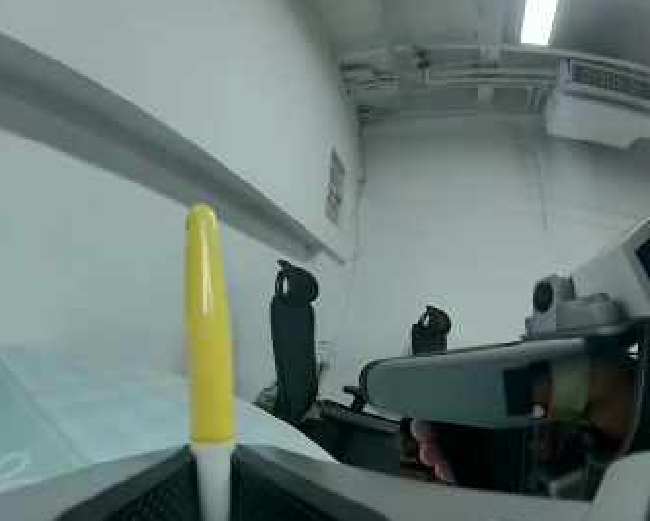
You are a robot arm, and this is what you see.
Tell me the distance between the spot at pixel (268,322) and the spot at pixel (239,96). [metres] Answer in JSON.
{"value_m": 1.41}

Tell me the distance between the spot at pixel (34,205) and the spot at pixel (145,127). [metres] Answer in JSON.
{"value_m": 0.45}

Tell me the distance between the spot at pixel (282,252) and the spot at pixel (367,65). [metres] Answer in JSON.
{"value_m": 1.87}

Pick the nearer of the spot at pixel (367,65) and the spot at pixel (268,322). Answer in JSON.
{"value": "spot at pixel (268,322)"}

